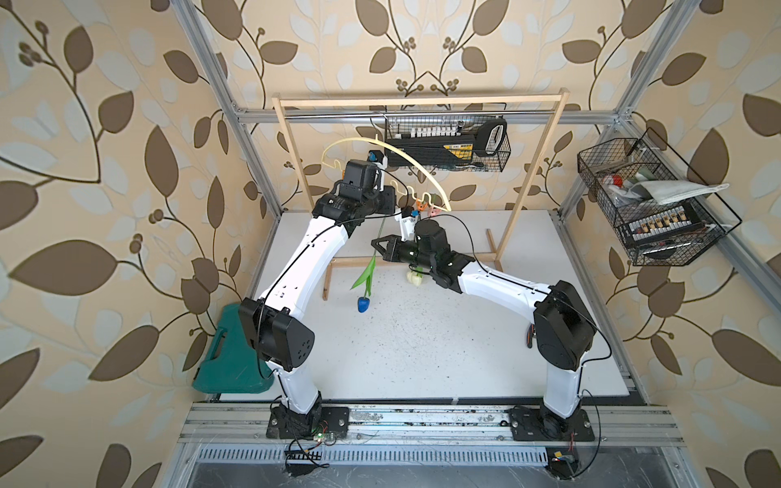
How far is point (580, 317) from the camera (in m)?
0.514
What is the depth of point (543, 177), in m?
1.137
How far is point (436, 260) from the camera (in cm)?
67.2
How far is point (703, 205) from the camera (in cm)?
66.4
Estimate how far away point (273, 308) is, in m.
0.460
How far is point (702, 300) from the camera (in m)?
0.691
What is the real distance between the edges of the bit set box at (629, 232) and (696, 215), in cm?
12.0
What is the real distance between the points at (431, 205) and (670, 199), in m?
0.503
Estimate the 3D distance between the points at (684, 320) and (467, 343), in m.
0.538
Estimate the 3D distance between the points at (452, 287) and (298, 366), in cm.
34.5
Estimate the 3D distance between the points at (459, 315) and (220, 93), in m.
0.973
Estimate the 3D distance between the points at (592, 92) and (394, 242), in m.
0.753
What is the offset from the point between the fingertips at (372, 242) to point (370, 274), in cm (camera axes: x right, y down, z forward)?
-0.4, 8.6, -0.4
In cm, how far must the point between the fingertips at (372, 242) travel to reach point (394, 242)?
11.3
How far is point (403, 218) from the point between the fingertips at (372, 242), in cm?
12.0
